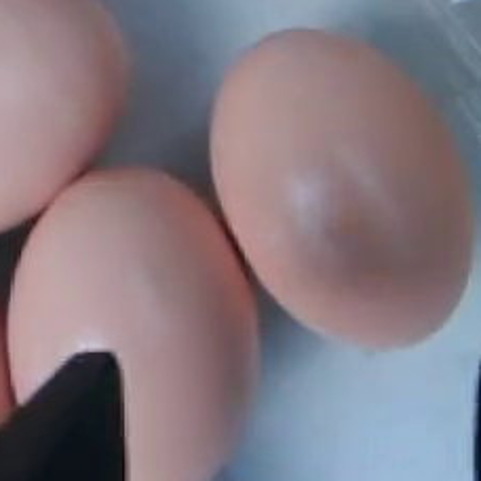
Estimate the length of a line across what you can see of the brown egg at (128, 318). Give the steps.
True size ≈ 4.7 cm
Endpoints: (39, 224), (239, 436)
Size in pixels = √((239 − 39)² + (436 − 224)²) = 291 px
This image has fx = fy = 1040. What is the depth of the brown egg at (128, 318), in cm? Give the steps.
Depth = focal length × true size / size in pixels = 1040 × 4.7 / 291 = 16.8 cm
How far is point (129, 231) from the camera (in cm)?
16.4
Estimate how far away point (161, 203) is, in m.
0.170
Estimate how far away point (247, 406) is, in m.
0.171
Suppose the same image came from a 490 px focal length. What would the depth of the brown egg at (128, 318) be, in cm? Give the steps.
Depth = focal length × true size / size in pixels = 490 × 4.7 / 291 = 7.9 cm
